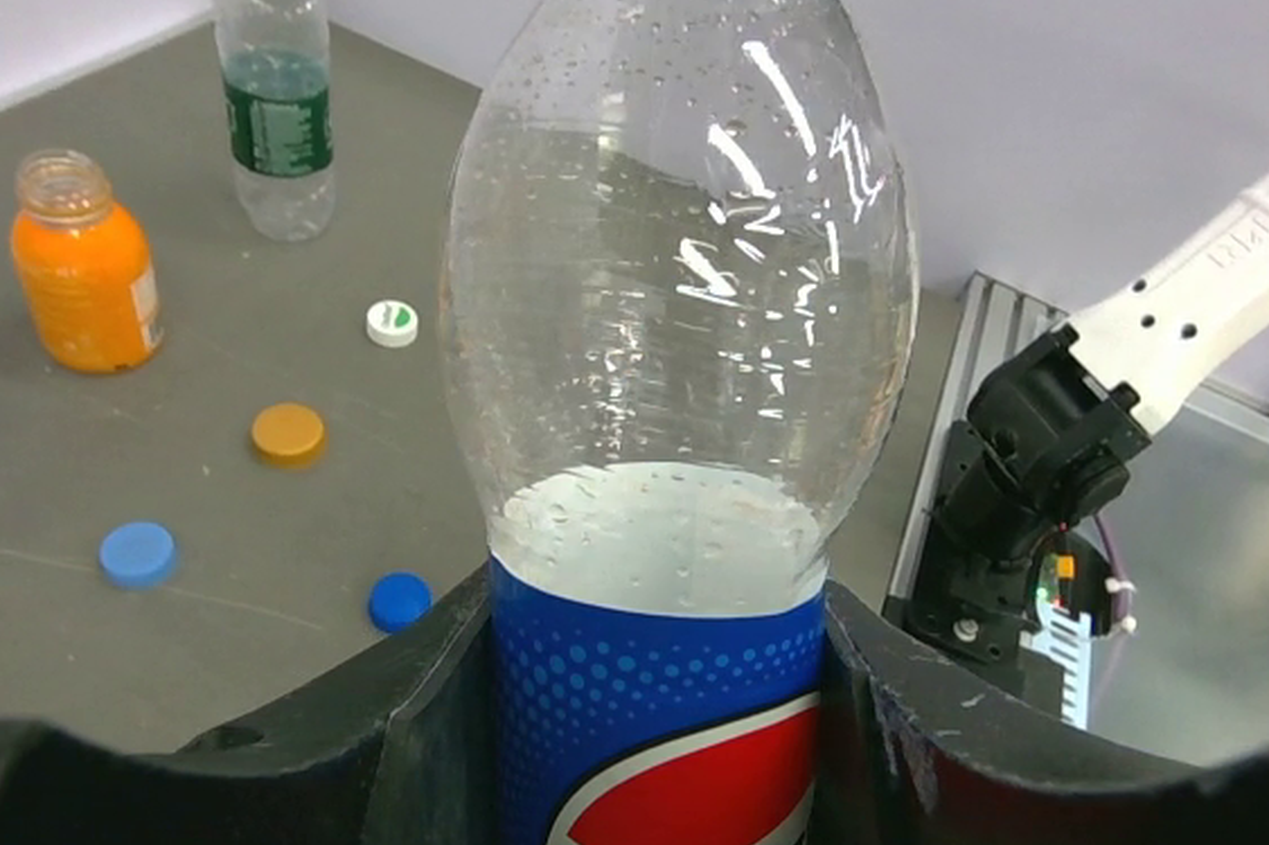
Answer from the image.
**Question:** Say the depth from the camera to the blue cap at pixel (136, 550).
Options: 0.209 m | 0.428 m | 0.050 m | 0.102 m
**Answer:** 0.428 m

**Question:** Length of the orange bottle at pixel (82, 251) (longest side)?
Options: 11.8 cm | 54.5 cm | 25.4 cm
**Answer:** 11.8 cm

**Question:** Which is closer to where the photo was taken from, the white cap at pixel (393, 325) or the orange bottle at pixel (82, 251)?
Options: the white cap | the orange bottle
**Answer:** the orange bottle

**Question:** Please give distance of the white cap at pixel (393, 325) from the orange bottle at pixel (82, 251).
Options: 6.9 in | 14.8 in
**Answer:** 6.9 in

